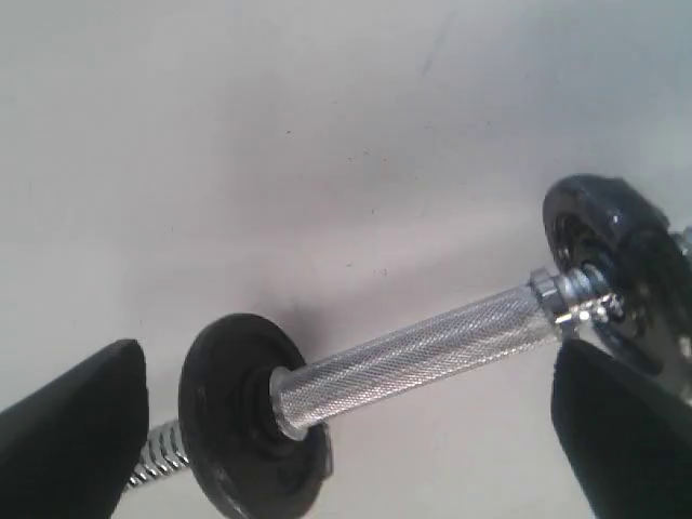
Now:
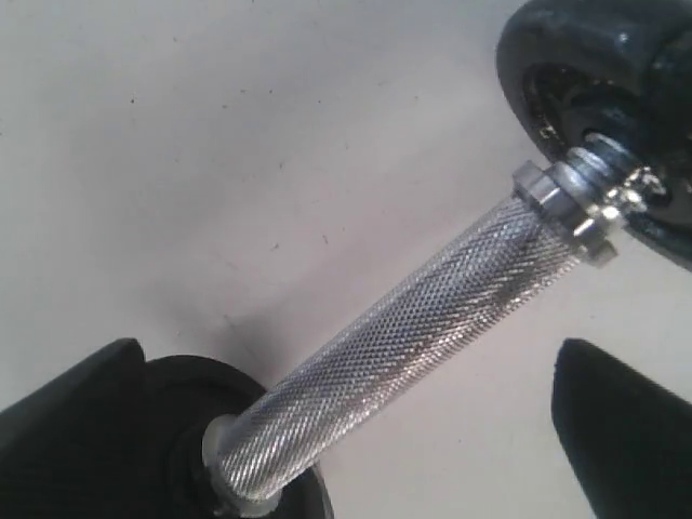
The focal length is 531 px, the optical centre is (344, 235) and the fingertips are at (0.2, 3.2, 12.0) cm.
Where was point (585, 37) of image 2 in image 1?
[597, 209]
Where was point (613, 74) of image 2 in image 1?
[605, 236]
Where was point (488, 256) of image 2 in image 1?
[499, 317]
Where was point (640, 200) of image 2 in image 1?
[604, 314]
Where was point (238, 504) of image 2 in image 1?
[283, 426]
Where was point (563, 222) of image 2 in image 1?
[553, 311]
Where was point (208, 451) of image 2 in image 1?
[273, 385]
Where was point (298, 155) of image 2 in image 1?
[386, 209]
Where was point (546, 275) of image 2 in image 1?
[532, 340]
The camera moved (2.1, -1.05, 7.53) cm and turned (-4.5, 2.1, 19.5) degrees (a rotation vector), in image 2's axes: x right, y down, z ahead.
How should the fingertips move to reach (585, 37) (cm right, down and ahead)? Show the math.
Match in image 1: (597, 209)
Lens distortion: small
Without the rotation = (597, 209) rotated by (4.5, -2.1, -19.5) degrees = (547, 89)
Parallax in y = 89 - 37 = 52 px
Pixels from centre = 89 - 235 = -146 px
Depth = (focal length * move down - pixels from centre * move ahead) / parallax = (531 * (-1.05) - (-146) * 7.53) / 52 = (-557.55 - (-1099.38)) / 52 = 541.83 / 52 = 10.4 cm
Right of the camera = (x - centre x) * depth / focal length = (585 - 344) * 10.4 / 531 = 4.7 cm
Down from the camera = (y - centre y) * depth / focal length = (37 - 235) * 10.4 / 531 = -3.9 cm
From the fingertips = (right, down, depth) - fingertips = (4.7, -3.9, 10.4) - (0.2, 3.2, 12.0) = (4.5, -7.1, -1.6) cm
Is that point where the fingertips would close? no
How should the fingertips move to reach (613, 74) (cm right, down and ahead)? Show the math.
Match in image 1: (605, 236)
Lens distortion: small
Without the rotation = (605, 236) rotated by (4.5, -2.1, -19.5) degrees = (562, 112)
Parallax in x = 562 - 613 = -51 px
Pixels from centre = 562 - 344 = 218 px
Depth = (focal length * move right - pixels from centre * move ahead) / parallax = (531 * 2.1 - 218 * 7.53) / (-51) = (1115.1 - 1641.54) / (-51) = -526.44 / (-51) = 10.3 cm
Right of the camera = (x - centre x) * depth / focal length = (613 - 344) * 10.3 / 531 = 5.2 cm
Down from the camera = (y - centre y) * depth / focal length = (74 - 235) * 10.3 / 531 = -3.1 cm
From the fingertips = (right, down, depth) - fingertips = (5.2, -3.1, 10.3) - (0.2, 3.2, 12.0) = (5.0, -6.3, -1.7) cm
Is that point where the fingertips would close? no
